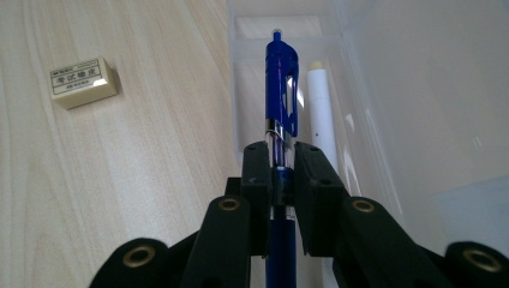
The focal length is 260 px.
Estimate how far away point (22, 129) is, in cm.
15.2
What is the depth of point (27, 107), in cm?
15.7
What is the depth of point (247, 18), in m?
0.192
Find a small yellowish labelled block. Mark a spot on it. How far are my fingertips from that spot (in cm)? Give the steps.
Where the fingertips would meet: at (274, 163), depth ~ 11.2 cm
Small yellowish labelled block: at (82, 81), depth ~ 15.1 cm
Ahead = object depth - fingertip depth = 15.1 - 11.2 = 3.9 cm
Right of the fingertips ~ -10.9 cm
Down from the fingertips ~ -4.5 cm
Distance = sqrt(ahead**2 + right**2 + down**2) = sqrt(3.9**2 + (-10.9)**2 + (-4.5)**2) = 12.4 cm
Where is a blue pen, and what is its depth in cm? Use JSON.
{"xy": [281, 59], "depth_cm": 11.2}
